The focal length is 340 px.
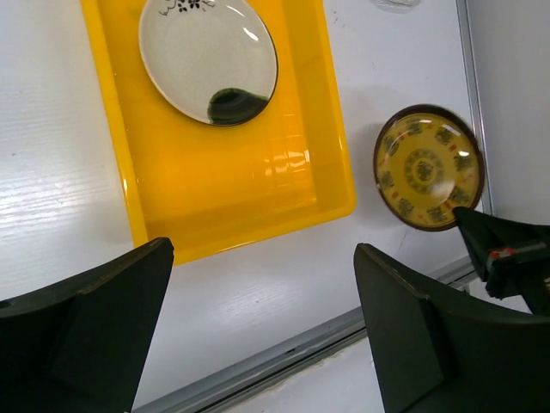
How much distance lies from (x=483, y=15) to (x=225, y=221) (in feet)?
2.155

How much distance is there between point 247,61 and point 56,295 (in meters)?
0.354

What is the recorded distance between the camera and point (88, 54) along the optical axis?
31.5 cm

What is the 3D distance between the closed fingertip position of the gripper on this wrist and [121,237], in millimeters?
230

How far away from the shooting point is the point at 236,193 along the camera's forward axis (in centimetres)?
38.8

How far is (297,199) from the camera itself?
427mm

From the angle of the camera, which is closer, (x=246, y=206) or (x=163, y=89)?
(x=163, y=89)

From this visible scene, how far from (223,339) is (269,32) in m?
0.352

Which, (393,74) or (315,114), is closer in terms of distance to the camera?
(315,114)

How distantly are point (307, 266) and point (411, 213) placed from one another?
5.63 inches

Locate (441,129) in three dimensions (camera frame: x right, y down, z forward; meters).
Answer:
(0.204, -0.098, 0.412)

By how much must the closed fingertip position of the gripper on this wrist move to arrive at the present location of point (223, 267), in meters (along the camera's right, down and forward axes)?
(-0.052, 0.048, 0.232)

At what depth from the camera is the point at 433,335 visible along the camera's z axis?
0.074 m

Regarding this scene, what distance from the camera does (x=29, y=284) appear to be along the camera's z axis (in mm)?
292

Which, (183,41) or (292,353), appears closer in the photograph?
(183,41)

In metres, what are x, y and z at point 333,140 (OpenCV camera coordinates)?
(0.068, -0.080, 0.395)

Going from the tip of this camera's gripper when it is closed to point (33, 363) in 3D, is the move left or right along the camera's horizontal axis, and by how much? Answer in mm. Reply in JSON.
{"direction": "left", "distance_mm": 42}

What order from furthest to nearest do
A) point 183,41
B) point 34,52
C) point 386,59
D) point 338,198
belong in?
point 386,59 → point 338,198 → point 183,41 → point 34,52

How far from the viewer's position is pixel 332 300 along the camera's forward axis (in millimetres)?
456

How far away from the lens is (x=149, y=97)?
0.341 metres

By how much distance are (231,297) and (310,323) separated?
0.392 ft

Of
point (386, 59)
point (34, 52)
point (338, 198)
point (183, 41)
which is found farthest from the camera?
point (386, 59)

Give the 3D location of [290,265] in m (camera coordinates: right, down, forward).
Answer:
(0.019, 0.070, 0.424)

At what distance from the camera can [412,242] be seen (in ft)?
1.755

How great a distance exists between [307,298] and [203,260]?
15.0 centimetres

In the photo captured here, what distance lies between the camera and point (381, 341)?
0.110 m

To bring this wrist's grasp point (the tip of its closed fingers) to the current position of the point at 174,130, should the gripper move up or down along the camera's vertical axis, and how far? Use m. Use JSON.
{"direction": "up", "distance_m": 0.100}
